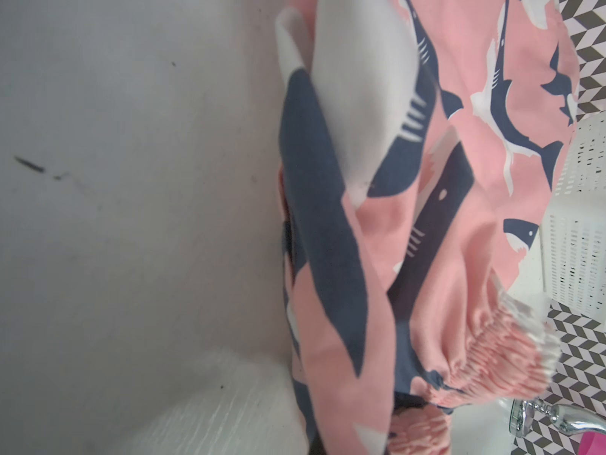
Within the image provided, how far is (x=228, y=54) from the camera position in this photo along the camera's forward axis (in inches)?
3.66

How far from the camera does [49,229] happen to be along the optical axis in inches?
2.84

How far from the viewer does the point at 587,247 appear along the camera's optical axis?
34.4cm

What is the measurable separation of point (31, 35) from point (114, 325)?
73 mm

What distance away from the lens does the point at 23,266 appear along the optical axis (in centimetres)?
7.0

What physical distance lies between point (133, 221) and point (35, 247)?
21 mm

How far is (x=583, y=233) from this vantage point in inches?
13.22

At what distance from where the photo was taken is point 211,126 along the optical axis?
0.09 m

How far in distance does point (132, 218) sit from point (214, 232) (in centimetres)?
2.5

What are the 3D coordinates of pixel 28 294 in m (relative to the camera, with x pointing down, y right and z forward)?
(0.016, -0.070, 0.071)

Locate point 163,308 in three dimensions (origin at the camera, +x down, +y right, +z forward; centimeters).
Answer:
(2.6, -4.8, 9.1)

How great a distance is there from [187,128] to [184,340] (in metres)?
0.07

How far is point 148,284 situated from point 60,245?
0.078 feet

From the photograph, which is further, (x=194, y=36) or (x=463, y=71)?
(x=463, y=71)

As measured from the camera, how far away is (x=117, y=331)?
0.274 ft

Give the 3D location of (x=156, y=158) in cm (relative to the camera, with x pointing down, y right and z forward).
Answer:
(-2.0, -4.5, 8.5)

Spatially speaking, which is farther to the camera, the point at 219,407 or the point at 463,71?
the point at 463,71

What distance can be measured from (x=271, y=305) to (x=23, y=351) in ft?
0.25

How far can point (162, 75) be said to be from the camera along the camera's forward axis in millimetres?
83

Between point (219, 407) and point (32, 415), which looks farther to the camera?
point (219, 407)

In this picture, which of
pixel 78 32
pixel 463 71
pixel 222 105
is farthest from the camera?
pixel 463 71

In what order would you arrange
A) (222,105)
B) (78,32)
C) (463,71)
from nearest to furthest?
(78,32) → (222,105) → (463,71)

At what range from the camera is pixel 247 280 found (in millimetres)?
109
